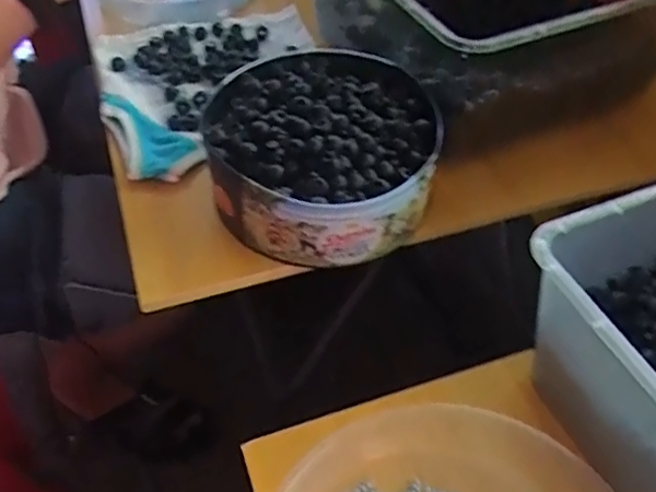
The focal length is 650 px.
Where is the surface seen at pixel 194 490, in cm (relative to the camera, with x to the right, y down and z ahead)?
(-19.5, 35.6, 93.9)

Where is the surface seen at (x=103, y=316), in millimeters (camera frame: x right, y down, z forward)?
(-237, 74, 681)

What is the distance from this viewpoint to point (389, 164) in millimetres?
509

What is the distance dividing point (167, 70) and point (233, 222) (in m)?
0.25

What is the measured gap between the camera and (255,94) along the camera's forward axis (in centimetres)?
54.4

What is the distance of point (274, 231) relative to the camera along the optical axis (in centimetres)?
49.1

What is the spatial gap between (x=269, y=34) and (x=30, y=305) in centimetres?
39.1

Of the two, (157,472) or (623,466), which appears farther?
(157,472)

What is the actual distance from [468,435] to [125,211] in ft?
1.09

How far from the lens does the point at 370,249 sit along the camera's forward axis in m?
0.50

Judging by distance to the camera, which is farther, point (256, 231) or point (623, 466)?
point (256, 231)

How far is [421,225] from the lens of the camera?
545 millimetres

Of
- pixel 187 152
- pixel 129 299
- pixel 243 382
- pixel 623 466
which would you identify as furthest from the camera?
pixel 243 382

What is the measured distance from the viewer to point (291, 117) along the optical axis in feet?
1.70

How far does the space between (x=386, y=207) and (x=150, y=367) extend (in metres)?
0.58

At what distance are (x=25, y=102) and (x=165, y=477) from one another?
55.6 centimetres

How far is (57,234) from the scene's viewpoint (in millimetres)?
654

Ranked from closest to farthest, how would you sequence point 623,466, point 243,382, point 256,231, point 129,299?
point 623,466 < point 256,231 < point 129,299 < point 243,382

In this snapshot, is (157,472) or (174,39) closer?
(174,39)

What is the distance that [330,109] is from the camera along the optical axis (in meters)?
0.53

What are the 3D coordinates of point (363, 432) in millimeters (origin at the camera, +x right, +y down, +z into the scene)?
(24, 124, 429)

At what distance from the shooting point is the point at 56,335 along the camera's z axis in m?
0.69
